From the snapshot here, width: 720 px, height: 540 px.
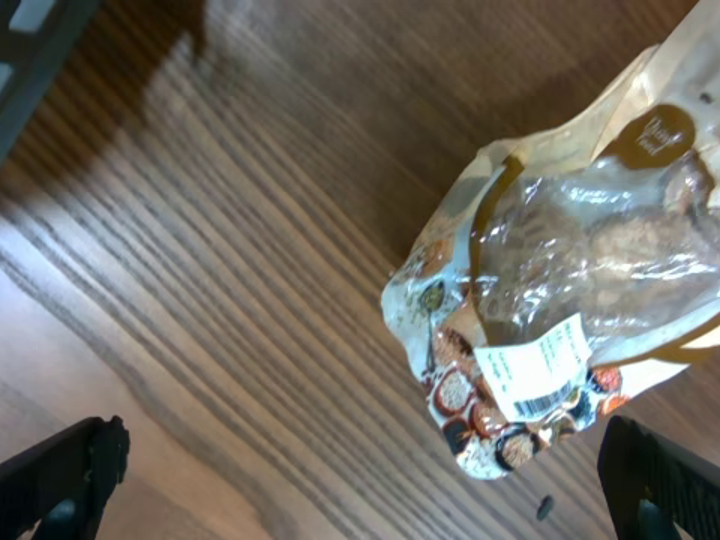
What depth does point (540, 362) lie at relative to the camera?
0.569ft

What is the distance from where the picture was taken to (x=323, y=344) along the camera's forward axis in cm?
20.2

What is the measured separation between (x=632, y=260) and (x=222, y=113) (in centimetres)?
15.0

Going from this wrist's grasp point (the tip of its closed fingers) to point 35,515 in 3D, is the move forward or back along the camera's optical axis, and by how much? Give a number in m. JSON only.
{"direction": "back", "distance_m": 0.022}

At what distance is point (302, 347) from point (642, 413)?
0.501 feet

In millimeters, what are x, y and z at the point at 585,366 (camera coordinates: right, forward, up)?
(91, 195, -39)

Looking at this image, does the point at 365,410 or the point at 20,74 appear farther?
the point at 365,410

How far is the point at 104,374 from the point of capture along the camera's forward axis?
0.667 feet

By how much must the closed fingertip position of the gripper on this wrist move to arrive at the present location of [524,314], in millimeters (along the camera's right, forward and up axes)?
(56, 68, 19)

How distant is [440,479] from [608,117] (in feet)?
0.54

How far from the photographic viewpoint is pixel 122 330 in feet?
0.65

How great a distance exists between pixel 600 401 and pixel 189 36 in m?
0.22

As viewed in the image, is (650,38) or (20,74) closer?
(20,74)

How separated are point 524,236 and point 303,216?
3.20 inches

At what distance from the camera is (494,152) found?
154 millimetres

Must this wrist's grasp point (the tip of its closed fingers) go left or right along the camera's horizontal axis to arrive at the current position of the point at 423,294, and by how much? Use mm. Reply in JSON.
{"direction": "right", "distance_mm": 23}

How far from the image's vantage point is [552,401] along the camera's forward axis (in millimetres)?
191

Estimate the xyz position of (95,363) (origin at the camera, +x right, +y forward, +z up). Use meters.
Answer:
(-0.111, 0.202, -0.039)

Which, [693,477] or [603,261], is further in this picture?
[603,261]

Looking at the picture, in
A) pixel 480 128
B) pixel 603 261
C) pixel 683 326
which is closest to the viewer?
pixel 603 261

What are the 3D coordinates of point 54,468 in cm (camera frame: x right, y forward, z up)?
(-4.9, 7.7, -3.2)

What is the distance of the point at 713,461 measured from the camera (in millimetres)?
221

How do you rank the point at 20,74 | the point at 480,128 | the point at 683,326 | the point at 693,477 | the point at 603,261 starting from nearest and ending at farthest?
1. the point at 693,477
2. the point at 20,74
3. the point at 603,261
4. the point at 480,128
5. the point at 683,326

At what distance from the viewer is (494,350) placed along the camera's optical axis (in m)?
0.17

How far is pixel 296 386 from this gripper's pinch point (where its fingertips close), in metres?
0.12

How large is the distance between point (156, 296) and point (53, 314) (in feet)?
0.14

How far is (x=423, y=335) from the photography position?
17.5 centimetres
